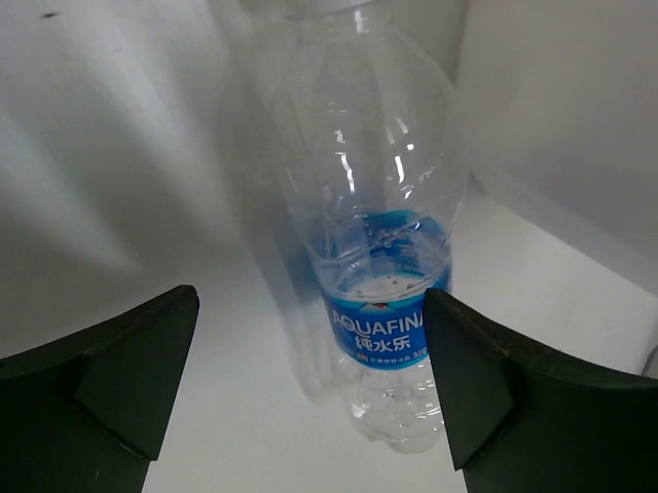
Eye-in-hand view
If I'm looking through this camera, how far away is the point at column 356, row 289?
Roughly 15.3 cm
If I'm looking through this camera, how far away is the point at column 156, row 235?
Roughly 14.8 cm
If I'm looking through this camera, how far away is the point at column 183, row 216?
Roughly 15.0 cm
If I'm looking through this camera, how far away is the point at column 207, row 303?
Roughly 17.4 cm
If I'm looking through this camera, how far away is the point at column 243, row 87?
Roughly 13.9 cm
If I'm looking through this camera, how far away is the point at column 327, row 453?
Roughly 28.7 cm
